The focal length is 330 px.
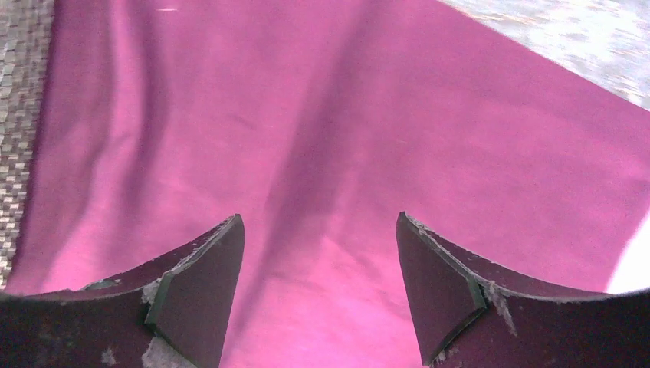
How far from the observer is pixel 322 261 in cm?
20.4

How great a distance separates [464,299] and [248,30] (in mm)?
159

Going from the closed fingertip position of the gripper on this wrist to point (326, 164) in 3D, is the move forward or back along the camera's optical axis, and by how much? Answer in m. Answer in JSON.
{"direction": "forward", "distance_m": 0.042}

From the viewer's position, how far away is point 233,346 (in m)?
0.21

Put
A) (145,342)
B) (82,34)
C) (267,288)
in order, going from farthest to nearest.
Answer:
(267,288), (82,34), (145,342)

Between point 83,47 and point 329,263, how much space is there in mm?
173

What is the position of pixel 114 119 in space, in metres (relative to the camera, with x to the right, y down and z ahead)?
(-0.108, -0.034, 0.170)

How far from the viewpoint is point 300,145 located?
187 mm

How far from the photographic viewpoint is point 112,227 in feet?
0.59

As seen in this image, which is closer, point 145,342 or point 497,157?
point 145,342

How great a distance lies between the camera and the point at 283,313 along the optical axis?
207mm

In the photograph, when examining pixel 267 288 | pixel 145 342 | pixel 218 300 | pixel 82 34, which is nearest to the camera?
pixel 145 342

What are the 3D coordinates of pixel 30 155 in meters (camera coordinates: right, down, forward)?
(-0.149, -0.015, 0.167)

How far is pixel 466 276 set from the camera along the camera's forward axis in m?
0.08

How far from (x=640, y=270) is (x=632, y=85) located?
137mm

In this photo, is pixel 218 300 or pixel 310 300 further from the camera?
pixel 310 300

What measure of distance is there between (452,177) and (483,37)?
0.273 ft

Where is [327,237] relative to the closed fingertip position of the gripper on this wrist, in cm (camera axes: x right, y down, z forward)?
(0.4, 1.5, 5.2)

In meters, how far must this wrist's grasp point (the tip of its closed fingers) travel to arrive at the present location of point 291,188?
0.05

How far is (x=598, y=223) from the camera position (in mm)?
232

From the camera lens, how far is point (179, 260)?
0.305ft

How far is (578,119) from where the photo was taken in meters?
0.21

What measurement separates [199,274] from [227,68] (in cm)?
11.7

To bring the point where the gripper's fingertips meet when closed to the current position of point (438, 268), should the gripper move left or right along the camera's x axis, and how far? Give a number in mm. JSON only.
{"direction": "right", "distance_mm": 35}

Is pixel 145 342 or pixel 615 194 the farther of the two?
pixel 615 194

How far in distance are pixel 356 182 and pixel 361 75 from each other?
61 mm

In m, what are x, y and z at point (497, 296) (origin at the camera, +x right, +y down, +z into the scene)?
(0.034, 0.022, 0.065)
